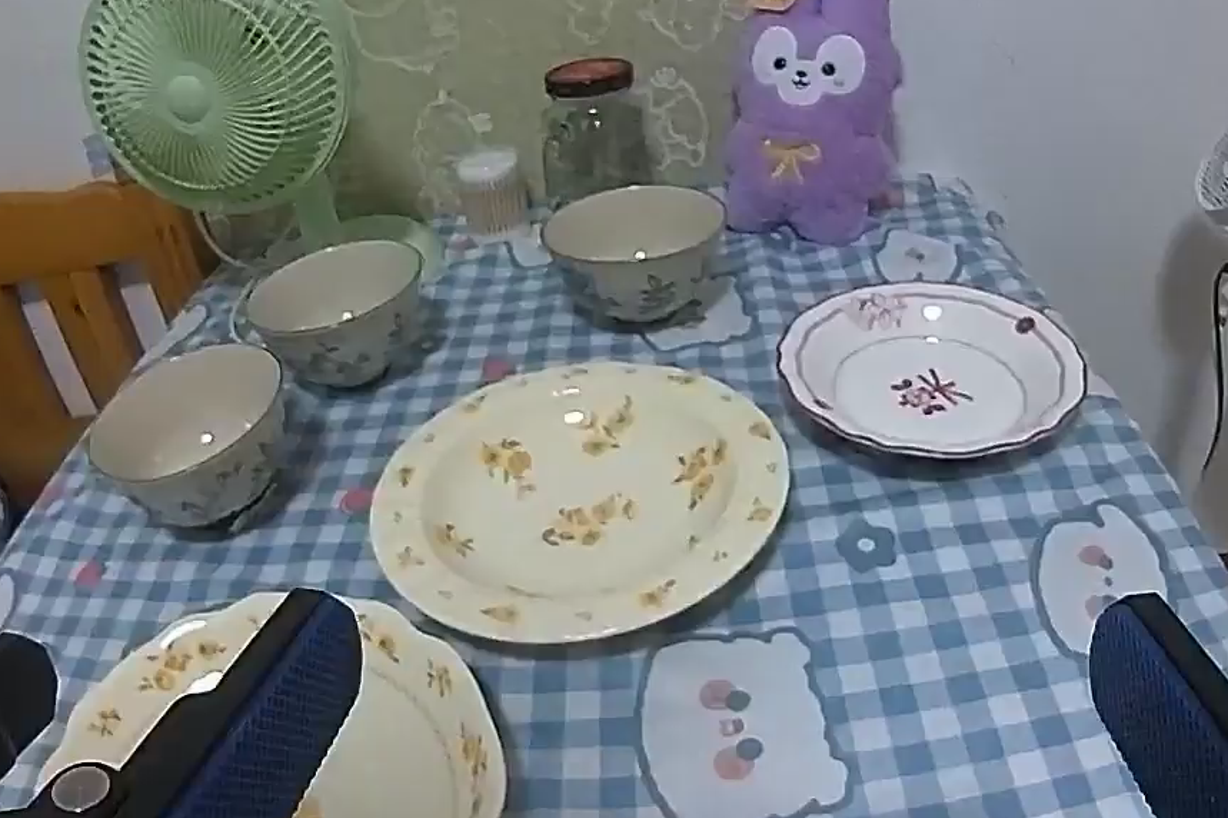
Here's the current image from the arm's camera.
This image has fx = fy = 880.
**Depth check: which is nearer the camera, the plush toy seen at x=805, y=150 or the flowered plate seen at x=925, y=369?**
the flowered plate

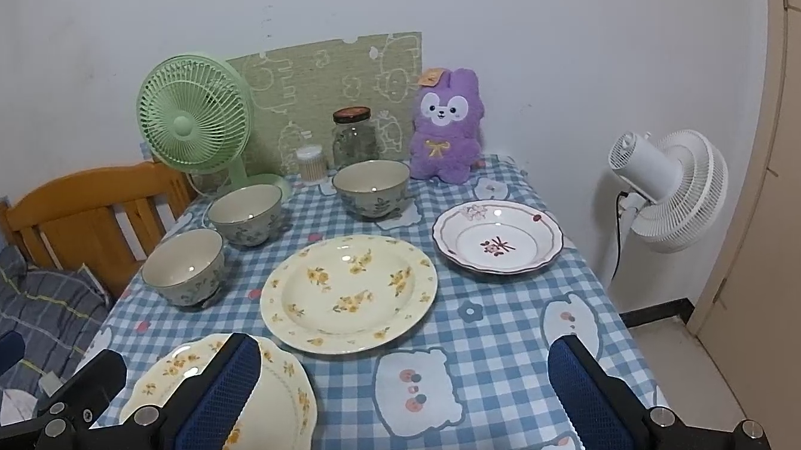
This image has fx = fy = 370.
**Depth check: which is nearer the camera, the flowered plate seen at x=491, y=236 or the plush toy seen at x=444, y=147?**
the flowered plate

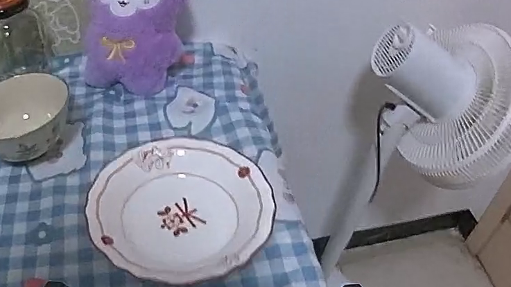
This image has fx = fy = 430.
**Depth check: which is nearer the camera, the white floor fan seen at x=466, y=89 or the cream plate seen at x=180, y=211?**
the cream plate

